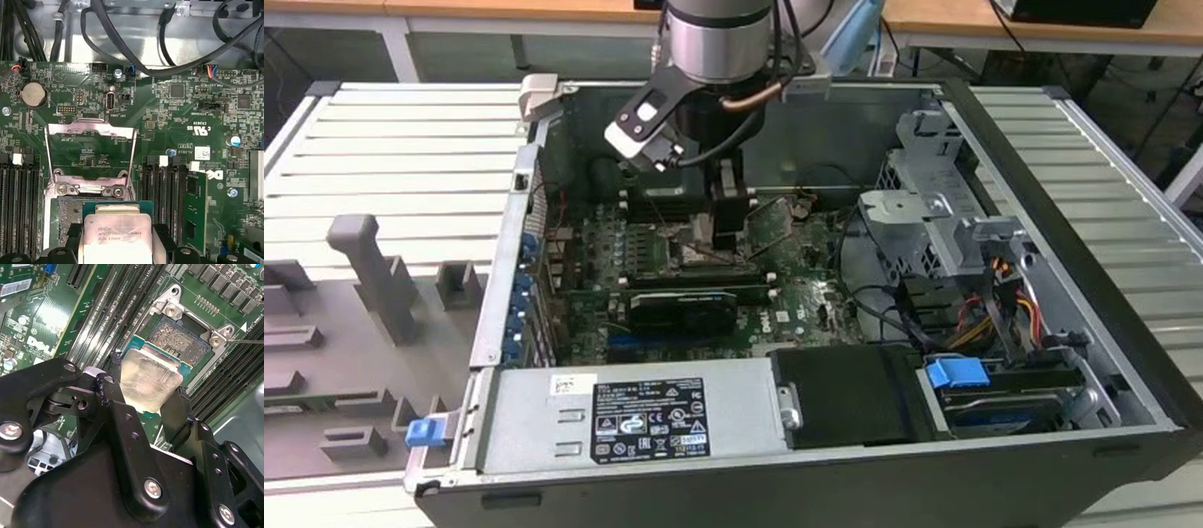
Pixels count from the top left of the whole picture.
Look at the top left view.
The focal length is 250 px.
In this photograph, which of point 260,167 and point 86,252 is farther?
point 260,167

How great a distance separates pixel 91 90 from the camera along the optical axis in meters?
0.209

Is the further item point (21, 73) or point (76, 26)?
point (76, 26)

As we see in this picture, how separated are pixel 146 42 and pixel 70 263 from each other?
7.73 inches

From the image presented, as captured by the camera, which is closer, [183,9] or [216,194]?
[216,194]

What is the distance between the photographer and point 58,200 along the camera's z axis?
0.196 metres

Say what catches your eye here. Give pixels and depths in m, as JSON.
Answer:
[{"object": "green motherboard", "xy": [205, 111], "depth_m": 0.219}]

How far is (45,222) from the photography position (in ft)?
0.639

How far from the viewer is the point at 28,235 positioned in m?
0.192

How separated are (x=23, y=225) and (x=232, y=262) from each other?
159mm

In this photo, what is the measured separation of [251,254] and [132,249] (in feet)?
0.288

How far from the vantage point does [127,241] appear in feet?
0.500

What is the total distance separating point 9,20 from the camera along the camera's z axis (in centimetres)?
21.9

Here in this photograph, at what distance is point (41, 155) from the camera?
0.200 meters

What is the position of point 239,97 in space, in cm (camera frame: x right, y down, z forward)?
(9.1, -3.0, 22.3)

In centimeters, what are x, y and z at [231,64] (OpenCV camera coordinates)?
(9.0, -6.2, 23.6)

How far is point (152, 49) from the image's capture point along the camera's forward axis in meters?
0.232

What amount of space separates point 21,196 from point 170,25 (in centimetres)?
20.3
